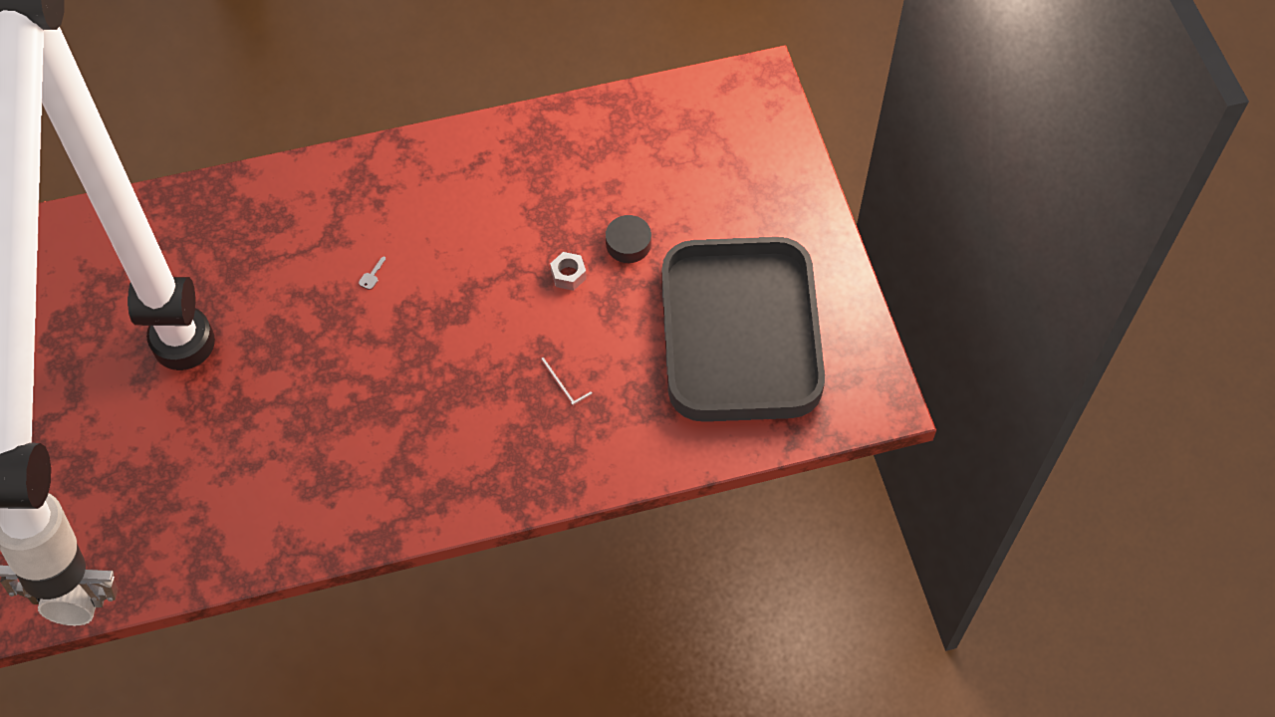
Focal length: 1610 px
[request] Need the farther of point column 1249, row 516 and the cylinder @ column 629, row 239 from the camera.
[reply] The farther one is point column 1249, row 516.
[request] The tray @ column 741, row 330 — depth? No need to be exact.
[reply] About 1.9 m.
[request] What depth would a depth sensor at the camera report for point column 959, row 11? No need to be exact.
[reply] 1.9 m.
[request] Point column 1232, row 306 is further than point column 312, row 352 by how much? No need to be exact.
[reply] By about 1.1 m.
[request] How much larger is the depth of point column 504, row 37 than that of point column 1069, row 346? No need to be exact.
[reply] By about 1.4 m.
[request] Not the pixel distance, the real one: how far is point column 312, row 352 from the cylinder @ column 629, row 239? No need to be exact.
[reply] Roughly 0.4 m.
[request] If I'm looking through this camera, how far away is the hex key @ column 562, row 386? No need to be exact.
[reply] The depth is 1.9 m.
[request] From the camera, how far is point column 682, row 264? No need to be exact.
[reply] Close to 2.0 m.
